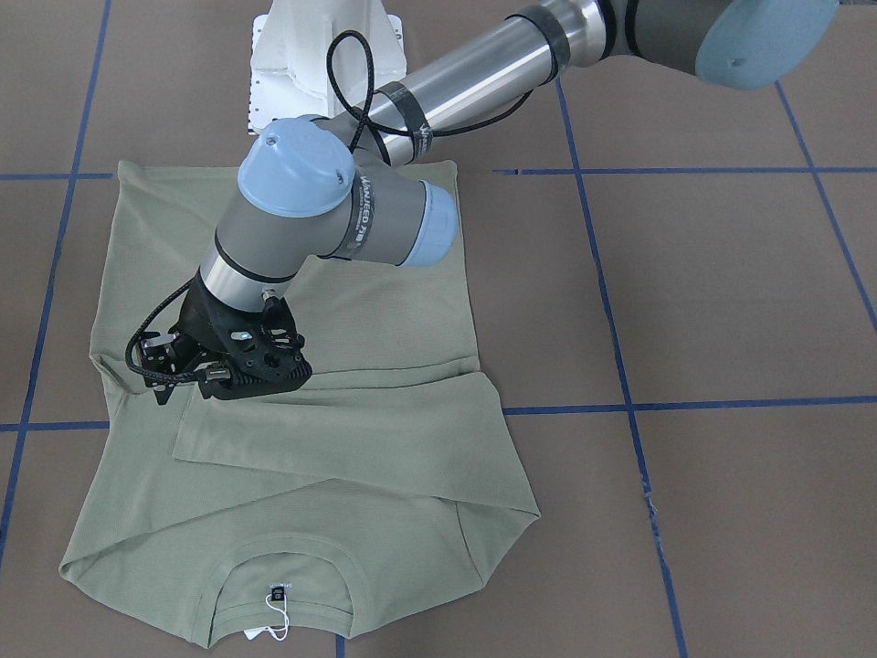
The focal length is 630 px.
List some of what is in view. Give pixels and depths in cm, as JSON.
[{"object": "white shirt neck tag", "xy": [276, 599], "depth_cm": 73.7}]
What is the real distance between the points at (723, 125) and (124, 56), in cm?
102.9
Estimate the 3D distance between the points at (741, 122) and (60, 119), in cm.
113.9
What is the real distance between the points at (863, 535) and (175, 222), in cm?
102.4
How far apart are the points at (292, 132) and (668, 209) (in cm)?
76.5
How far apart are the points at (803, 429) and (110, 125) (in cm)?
112.3
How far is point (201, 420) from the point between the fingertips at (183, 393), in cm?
15.2
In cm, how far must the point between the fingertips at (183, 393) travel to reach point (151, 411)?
17.2
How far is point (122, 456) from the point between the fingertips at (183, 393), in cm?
18.6
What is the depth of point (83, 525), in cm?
75.0
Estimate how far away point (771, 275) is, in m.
0.963
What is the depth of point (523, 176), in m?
1.014
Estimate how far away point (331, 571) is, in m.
0.751
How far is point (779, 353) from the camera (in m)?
0.903
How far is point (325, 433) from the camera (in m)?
0.817
